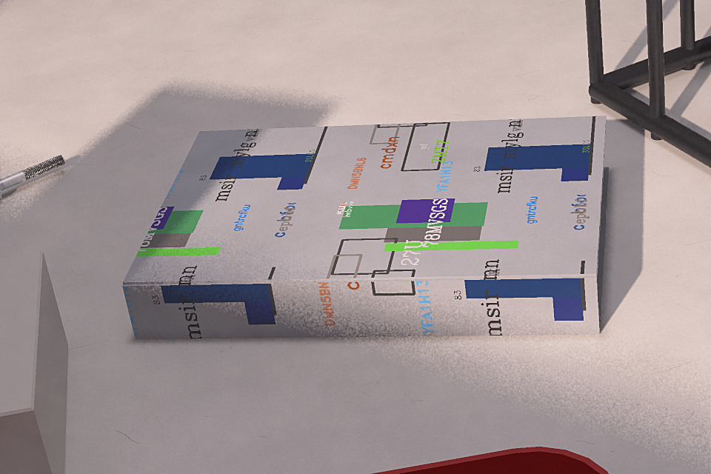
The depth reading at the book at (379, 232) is 599 millimeters.
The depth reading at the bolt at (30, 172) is 719 millimeters.
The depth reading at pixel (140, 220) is 683 millimeters.
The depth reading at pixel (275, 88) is 777 millimeters.
